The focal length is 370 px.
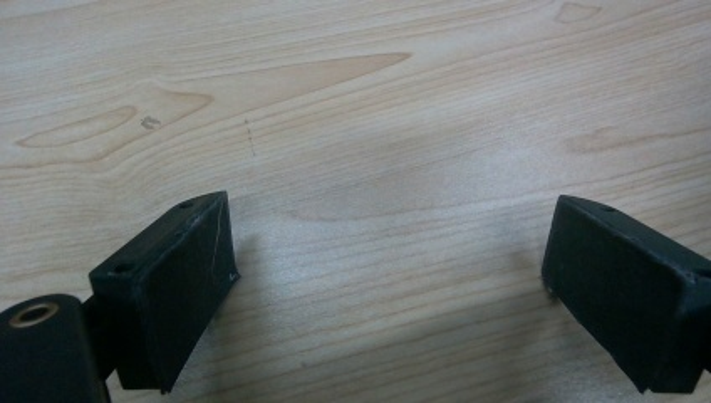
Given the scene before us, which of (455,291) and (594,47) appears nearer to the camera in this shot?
(455,291)

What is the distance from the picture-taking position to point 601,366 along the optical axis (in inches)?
3.45

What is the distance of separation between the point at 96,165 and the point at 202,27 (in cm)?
6.7

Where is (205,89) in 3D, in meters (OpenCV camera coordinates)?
(-0.053, -0.039, 0.127)

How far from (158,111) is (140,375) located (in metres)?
0.090

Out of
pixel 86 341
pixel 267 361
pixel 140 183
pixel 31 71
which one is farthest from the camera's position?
pixel 31 71

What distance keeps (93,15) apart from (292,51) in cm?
8.4

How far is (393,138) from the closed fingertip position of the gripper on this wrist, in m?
0.028

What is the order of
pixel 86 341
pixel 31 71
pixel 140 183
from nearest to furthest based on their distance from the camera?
pixel 86 341, pixel 140 183, pixel 31 71

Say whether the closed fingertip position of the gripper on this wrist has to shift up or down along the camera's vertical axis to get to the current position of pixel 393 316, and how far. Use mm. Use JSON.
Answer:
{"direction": "down", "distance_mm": 22}

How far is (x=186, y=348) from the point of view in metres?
0.071

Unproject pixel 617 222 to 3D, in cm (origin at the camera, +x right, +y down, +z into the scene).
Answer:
(5.2, 0.4, 7.2)

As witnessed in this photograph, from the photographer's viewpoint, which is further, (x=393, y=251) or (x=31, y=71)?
(x=31, y=71)

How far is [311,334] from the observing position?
91mm

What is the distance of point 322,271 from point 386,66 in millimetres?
78

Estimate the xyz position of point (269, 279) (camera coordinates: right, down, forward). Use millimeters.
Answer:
(-23, 21, 97)

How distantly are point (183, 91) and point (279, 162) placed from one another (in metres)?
0.046

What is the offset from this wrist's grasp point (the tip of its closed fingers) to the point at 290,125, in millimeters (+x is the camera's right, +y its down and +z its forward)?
(-31, -33, 6)

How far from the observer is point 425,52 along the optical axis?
13.4cm

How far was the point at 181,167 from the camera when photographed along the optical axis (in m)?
0.113

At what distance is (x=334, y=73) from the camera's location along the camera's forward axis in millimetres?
130

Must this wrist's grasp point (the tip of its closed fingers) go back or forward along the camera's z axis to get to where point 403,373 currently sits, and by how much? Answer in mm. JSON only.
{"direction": "back", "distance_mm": 26}

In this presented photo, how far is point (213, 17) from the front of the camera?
0.144 meters

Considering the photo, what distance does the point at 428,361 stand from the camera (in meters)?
0.088

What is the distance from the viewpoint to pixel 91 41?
0.138 m

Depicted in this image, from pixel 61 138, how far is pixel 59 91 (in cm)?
2.2
